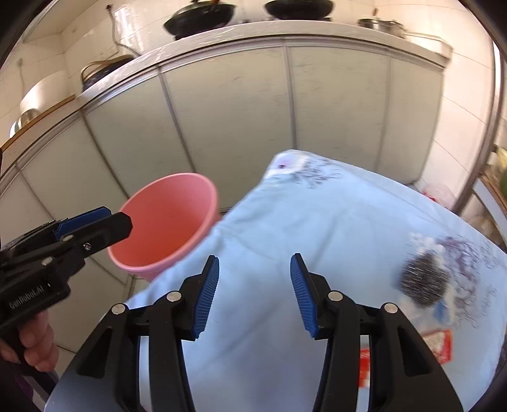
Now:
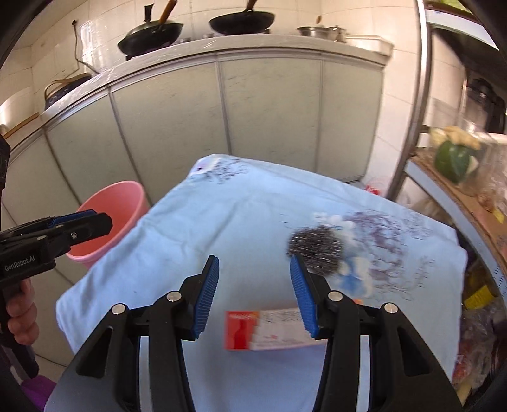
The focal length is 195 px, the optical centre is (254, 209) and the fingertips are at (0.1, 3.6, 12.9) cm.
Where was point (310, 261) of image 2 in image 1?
[420, 292]
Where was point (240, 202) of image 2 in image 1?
[339, 215]
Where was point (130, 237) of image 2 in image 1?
[204, 249]
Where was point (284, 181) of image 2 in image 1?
[380, 193]
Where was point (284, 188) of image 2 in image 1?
[381, 201]
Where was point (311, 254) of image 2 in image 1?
[422, 285]
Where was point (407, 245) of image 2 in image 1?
[480, 273]
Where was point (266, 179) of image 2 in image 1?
[362, 189]
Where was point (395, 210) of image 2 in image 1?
[473, 236]
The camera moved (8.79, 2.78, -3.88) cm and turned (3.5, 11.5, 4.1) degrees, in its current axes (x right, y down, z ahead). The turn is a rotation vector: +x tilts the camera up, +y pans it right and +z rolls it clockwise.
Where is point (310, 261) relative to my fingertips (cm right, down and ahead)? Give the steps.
In image 1: (420, 292)
Lens distortion: too large to triangulate
Estimated depth ≈ 19.9 cm
Right of the camera ≈ 6.1 cm
Down from the camera ≈ 5.5 cm
From the fingertips = (right, down, depth) - fingertips = (6.1, 5.5, 19.9) - (0.1, 3.6, 12.9) = (6.0, 1.9, 7.0) cm
Would closing now pinch that exact spot? no
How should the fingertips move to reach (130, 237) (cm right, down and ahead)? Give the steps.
In image 1: (204, 249)
Lens distortion: too large to triangulate
Estimated depth ≈ 26.0 cm
Right of the camera ≈ -19.3 cm
Down from the camera ≈ 4.4 cm
From the fingertips = (right, down, depth) - fingertips = (-19.3, 4.4, 26.0) - (0.1, 3.6, 12.9) = (-19.4, 0.8, 13.1) cm
Would closing now pinch that exact spot? no
